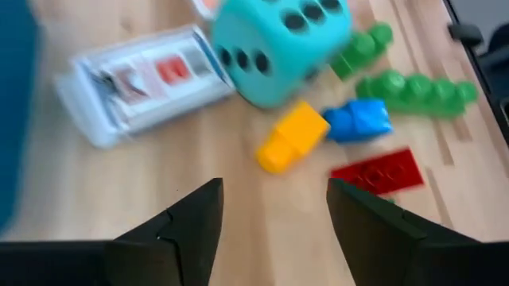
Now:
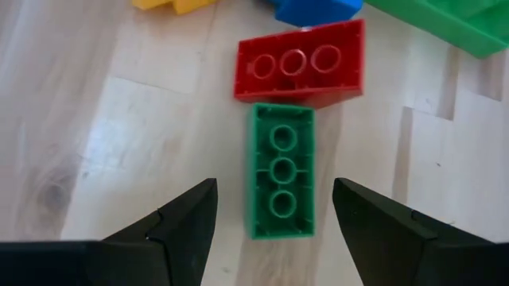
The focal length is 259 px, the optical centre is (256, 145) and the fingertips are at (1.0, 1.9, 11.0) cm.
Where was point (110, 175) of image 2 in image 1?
out of view
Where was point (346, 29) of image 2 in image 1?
[402, 154]
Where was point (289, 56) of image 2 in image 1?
[371, 174]
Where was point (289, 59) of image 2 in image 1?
[371, 176]
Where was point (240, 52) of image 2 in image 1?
[333, 175]
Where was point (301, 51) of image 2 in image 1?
[376, 169]
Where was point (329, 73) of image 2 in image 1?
[399, 179]
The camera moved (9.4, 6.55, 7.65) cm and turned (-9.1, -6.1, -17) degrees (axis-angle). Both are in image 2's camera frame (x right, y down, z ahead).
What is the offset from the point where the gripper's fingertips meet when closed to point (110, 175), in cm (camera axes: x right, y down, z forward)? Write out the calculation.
In image 1: out of view, so can't triangulate
Depth ≈ 12.7 cm
Right of the camera = (x - centre x) · depth / focal length = (110 - 256) · 12.7 / 259 = -7.2 cm
Down from the camera = (y - centre y) · depth / focal length = (175 - 145) · 12.7 / 259 = 1.5 cm
From the fingertips = (right, down, depth) - fingertips = (-7.2, 1.5, 12.7) - (1.0, 1.9, 11.0) = (-8.2, -0.4, 1.7) cm
Between the fingers? no
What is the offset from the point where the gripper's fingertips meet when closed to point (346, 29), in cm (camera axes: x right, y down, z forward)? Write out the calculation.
In image 1: (402, 154)
Lens distortion: small
With the camera's turn undone = (402, 154) rotated by (9.1, 6.1, 17) degrees = (436, 162)
Disparity in y = 162 - 29 = 133 px
Pixels from centre = 162 - 145 = 17 px
Depth = (focal length · move down - pixels from centre · move ahead) / disparity = (259 · 6.55 - 17 · 7.65) / 133 = (1696.45 - 130.05) / 133 = 1566.4 / 133 = 11.8 cm
Right of the camera = (x - centre x) · depth / focal length = (346 - 256) · 11.8 / 259 = 4.1 cm
Down from the camera = (y - centre y) · depth / focal length = (29 - 145) · 11.8 / 259 = -5.3 cm
From the fingertips = (right, down, depth) - fingertips = (4.1, -5.3, 11.8) - (1.0, 1.9, 11.0) = (3.1, -7.2, 0.8) cm
Between the fingers? no
